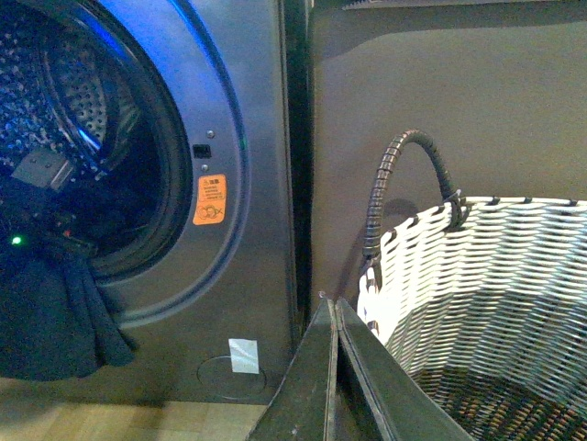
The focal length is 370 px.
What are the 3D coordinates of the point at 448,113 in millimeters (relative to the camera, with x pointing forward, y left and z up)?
(364, -154, 112)

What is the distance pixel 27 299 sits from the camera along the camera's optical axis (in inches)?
20.21

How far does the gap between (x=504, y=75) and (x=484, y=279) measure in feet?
0.731

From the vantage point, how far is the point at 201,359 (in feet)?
1.847

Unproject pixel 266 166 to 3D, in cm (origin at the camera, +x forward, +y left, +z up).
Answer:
(38.3, 2.9, 6.1)

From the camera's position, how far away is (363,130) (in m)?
0.380

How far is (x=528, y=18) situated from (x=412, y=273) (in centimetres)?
25.1

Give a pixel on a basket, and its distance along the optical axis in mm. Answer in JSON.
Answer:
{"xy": [477, 294], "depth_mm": 439}

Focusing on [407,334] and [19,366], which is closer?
[407,334]

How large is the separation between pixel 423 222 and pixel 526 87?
16.7 centimetres

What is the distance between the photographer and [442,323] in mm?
461

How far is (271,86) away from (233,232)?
17.5 centimetres

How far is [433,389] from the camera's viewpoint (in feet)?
1.746

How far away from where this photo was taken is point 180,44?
32.9 centimetres

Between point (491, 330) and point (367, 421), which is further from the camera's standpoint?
point (491, 330)

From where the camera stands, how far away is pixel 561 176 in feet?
1.266

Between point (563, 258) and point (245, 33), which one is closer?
point (245, 33)

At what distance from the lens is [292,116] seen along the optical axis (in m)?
0.383
